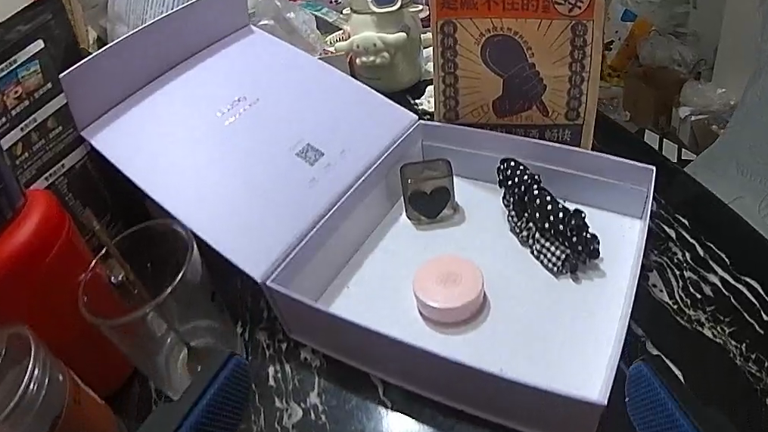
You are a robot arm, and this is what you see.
If a vertical crop line were drawn between the black polka-dot scrunchie located at x=547, y=213 and the cream kettle-shaped bottle located at x=380, y=28, which side, right or left, should you keep to retain the black polka-dot scrunchie located at x=547, y=213? right
If y coordinates were measured upward from the bottom edge of the photo, which of the black heart located at x=430, y=194 or the pink round compact located at x=449, y=290 would have the larger y? the black heart
Pulled directly away from the camera, would the pink round compact located at x=449, y=290 lead the way ahead of the cream kettle-shaped bottle located at x=380, y=28? no
With the origin at the cream kettle-shaped bottle located at x=380, y=28 and x increasing to the left in the image, is the black polka-dot scrunchie located at x=547, y=213's x coordinate negative or positive? negative
